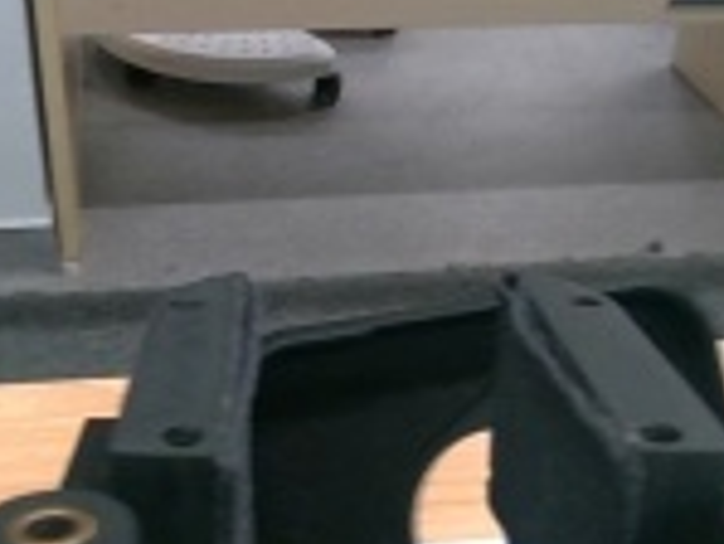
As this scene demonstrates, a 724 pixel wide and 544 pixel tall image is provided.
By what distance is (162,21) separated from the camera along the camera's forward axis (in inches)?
50.60

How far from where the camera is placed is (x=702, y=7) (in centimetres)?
143.3

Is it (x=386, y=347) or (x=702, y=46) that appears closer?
(x=386, y=347)

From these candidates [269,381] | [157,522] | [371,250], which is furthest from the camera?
[371,250]

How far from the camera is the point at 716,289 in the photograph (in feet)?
4.905

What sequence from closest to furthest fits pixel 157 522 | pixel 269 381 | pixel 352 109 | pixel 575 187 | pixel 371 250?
pixel 157 522 → pixel 269 381 → pixel 371 250 → pixel 575 187 → pixel 352 109

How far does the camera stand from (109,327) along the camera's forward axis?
131.5cm

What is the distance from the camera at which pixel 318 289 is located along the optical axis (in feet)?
4.648

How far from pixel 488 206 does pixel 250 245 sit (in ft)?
1.248

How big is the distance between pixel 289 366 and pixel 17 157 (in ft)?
4.050

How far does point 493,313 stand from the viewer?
16.1cm

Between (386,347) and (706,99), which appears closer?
(386,347)

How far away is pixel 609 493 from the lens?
7.9 cm

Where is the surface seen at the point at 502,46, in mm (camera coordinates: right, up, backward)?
(271, 444, -2119)

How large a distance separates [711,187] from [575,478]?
1734mm

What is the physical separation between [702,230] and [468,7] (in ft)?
1.719

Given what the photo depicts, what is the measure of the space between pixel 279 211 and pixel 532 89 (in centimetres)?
63.6

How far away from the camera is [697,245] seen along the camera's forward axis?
1.583 metres

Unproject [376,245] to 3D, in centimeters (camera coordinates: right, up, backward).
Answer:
(1.7, 3.7, -151.3)

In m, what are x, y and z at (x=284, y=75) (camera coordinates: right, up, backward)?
(-0.134, 0.329, -1.771)

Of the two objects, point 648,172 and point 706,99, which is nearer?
point 648,172

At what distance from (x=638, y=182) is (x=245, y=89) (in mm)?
687

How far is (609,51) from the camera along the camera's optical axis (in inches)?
84.33
